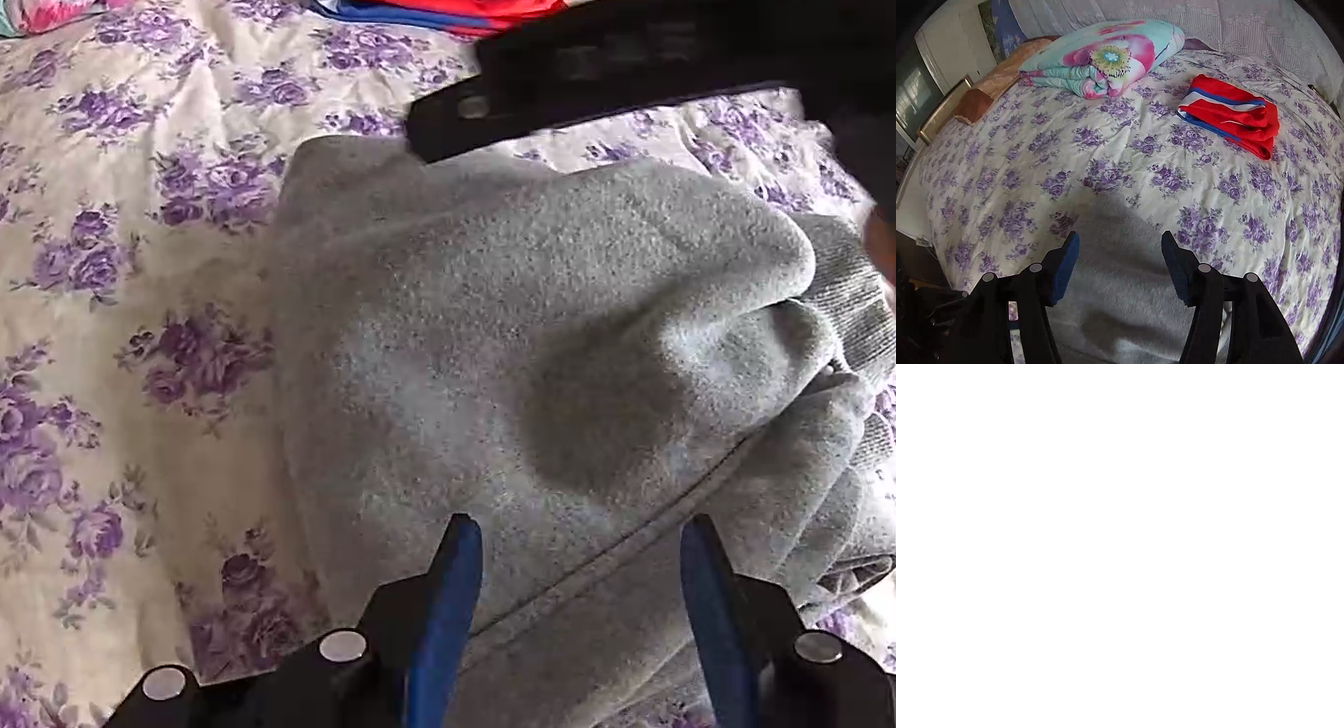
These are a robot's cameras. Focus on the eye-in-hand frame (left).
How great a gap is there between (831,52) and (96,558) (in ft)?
0.726

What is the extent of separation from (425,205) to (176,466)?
0.404 feet

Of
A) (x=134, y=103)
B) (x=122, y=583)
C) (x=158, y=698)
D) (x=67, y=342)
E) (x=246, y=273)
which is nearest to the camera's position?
(x=158, y=698)

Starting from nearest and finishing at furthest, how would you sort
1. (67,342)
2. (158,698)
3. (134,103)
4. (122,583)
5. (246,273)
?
(158,698), (122,583), (67,342), (246,273), (134,103)

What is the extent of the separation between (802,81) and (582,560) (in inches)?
5.19

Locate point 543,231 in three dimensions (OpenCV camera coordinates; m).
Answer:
(0.029, -0.041, 0.186)

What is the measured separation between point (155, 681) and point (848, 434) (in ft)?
0.680

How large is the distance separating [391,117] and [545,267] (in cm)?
19.7

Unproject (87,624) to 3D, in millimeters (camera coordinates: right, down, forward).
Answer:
(-115, 75, 150)

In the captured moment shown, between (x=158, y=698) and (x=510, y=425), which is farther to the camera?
(x=510, y=425)

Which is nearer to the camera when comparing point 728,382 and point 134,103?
point 728,382

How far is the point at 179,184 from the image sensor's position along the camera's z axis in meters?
0.262

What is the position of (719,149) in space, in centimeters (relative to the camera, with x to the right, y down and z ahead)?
(20.6, -17.2, 42.3)

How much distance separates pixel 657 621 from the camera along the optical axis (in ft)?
0.473

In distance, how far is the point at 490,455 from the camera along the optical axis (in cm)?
17.3

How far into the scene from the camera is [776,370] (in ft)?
0.597

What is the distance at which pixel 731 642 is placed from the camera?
2.70 inches

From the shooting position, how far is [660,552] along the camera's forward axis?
0.159 metres

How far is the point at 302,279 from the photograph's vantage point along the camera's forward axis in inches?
7.65

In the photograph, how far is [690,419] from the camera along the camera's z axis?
0.171 m

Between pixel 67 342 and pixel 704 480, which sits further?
pixel 67 342

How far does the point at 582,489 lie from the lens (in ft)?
0.560

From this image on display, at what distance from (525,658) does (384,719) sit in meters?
0.088
